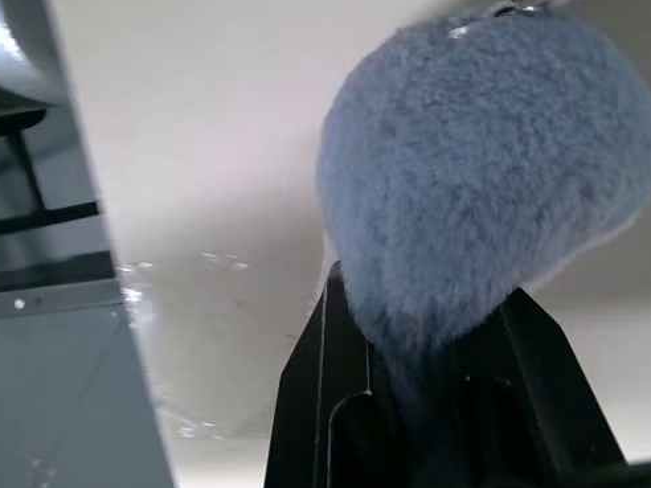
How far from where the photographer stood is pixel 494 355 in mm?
63

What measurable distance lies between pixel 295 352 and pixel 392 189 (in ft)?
0.080

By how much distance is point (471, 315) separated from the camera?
6.5cm

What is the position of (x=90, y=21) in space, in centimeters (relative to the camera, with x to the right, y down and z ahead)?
(-6.1, -5.8, 13.6)

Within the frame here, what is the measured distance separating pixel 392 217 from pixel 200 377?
0.114 metres

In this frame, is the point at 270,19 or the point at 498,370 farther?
the point at 270,19

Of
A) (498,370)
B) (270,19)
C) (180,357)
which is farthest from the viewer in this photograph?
(180,357)

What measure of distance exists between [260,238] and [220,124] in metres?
0.032

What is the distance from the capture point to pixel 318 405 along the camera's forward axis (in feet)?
0.211

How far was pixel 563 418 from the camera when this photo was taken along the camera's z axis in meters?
0.059

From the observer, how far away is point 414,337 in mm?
66

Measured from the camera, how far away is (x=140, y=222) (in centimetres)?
15.0

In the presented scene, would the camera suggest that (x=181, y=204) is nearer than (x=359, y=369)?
No

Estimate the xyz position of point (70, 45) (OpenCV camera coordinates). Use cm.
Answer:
(-6.7, -5.2, 13.8)

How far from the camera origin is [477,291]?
0.064 meters

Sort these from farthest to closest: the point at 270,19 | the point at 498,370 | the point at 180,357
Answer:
the point at 180,357 → the point at 270,19 → the point at 498,370

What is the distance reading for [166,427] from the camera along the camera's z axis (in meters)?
0.167

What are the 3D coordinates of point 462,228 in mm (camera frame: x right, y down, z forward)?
(17, -2, 63)

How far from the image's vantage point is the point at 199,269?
0.150 metres

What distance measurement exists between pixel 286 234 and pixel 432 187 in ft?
0.267

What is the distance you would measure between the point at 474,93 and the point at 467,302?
0.088 ft

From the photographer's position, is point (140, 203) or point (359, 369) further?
point (140, 203)
